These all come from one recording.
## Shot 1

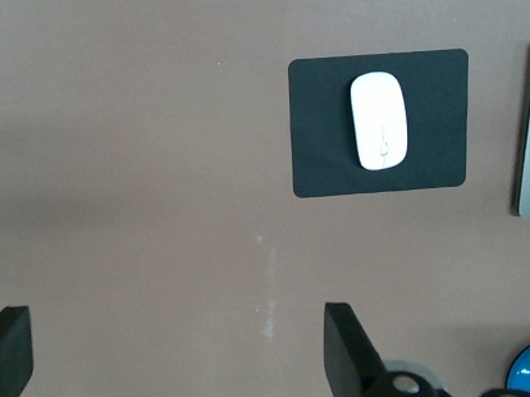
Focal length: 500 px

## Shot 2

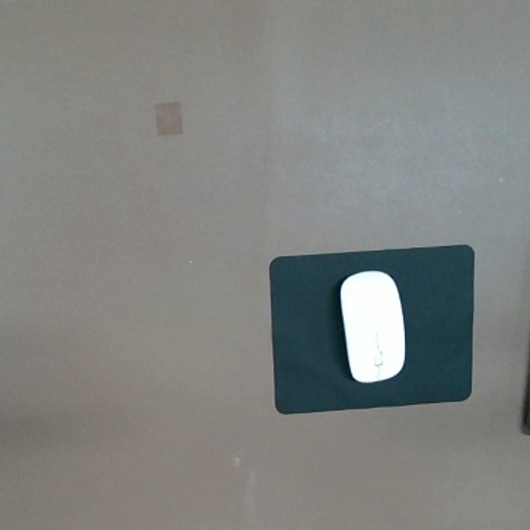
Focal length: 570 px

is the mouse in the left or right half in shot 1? right
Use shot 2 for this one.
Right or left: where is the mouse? right
